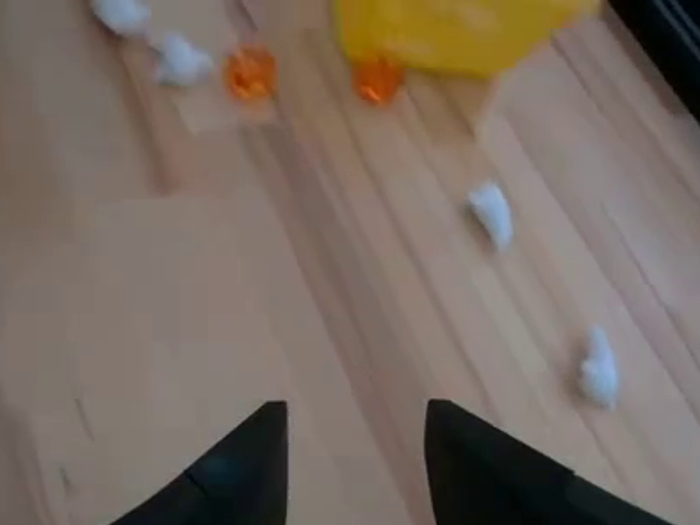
Input: move needed by the fingertips to reach the yellow bin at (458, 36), gripper frame
Measure in inches. Digits only. Use signs: + is right and down and forward.
Output: 2.4, -3.4, 7.8
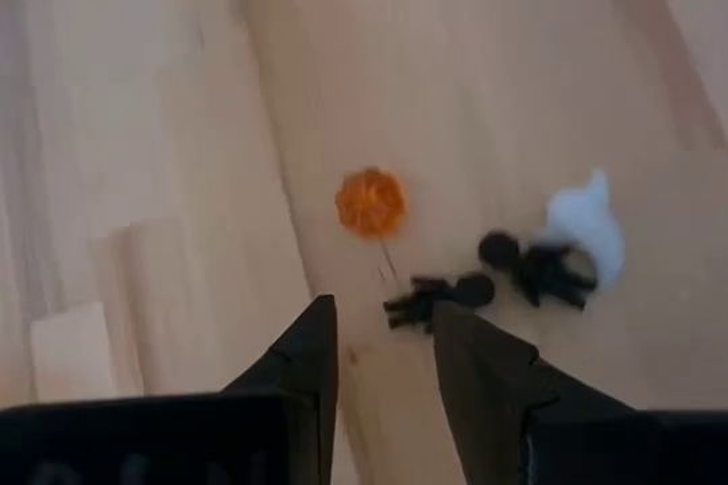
Input: move needed by the fingertips to reach the translucent orange pumpkin at (371, 197), gripper frame
Measure in inches. Digits only. Count right and down and forward as positive.
Output: -0.4, -0.8, 1.9
